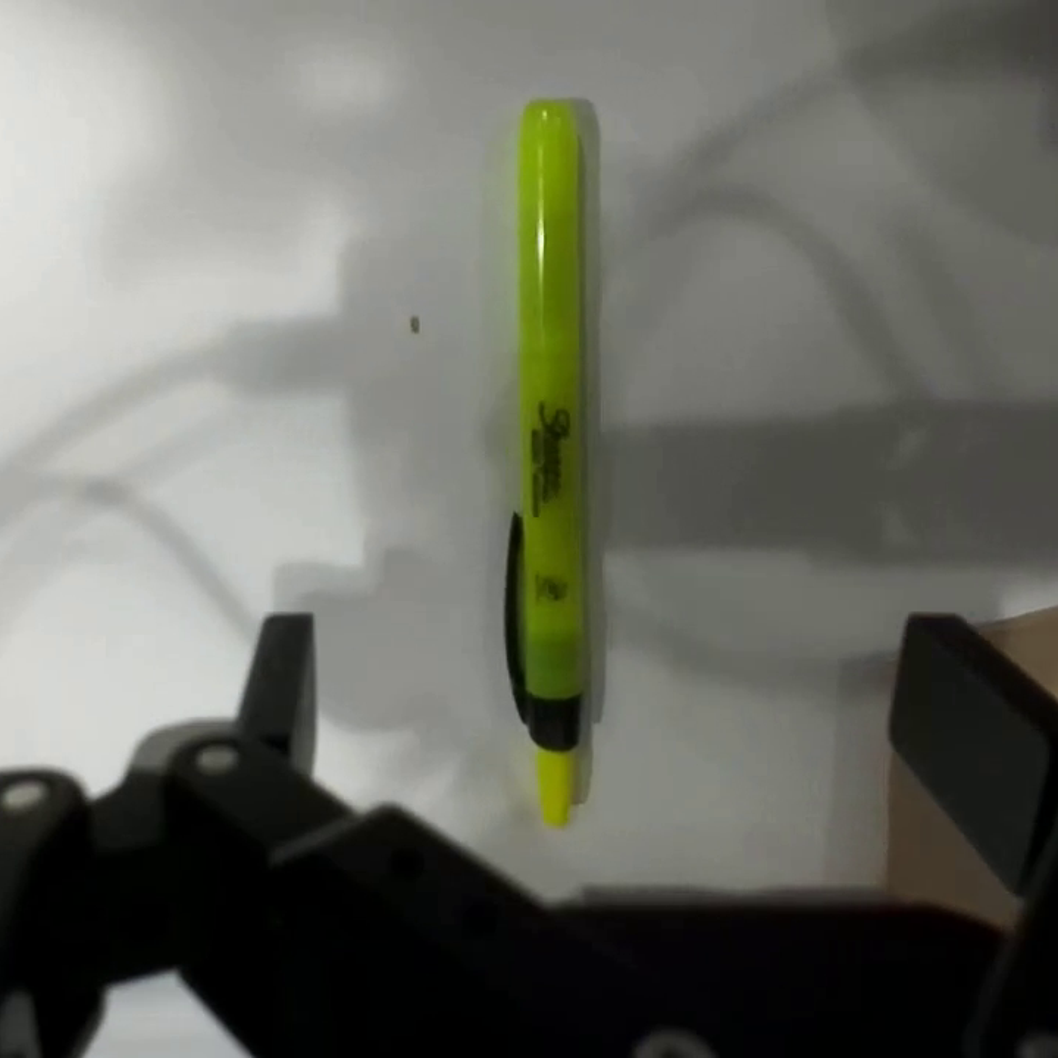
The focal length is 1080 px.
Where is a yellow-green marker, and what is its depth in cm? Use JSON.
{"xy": [550, 523], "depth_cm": 22.7}
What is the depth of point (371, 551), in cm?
23.8
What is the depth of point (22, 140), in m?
0.211
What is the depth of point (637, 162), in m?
0.214
